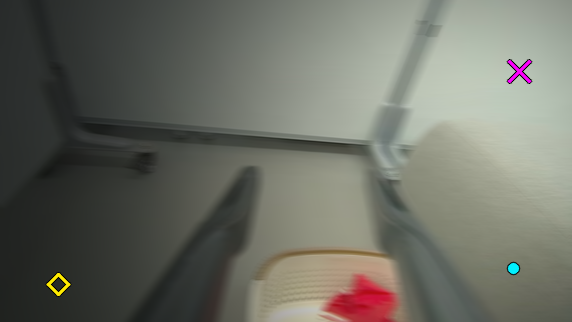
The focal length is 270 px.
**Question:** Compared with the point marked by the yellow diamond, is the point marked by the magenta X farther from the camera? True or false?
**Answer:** true

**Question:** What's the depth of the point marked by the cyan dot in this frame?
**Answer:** 14.9 inches

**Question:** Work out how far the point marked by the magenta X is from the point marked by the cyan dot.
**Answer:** 32.8 inches

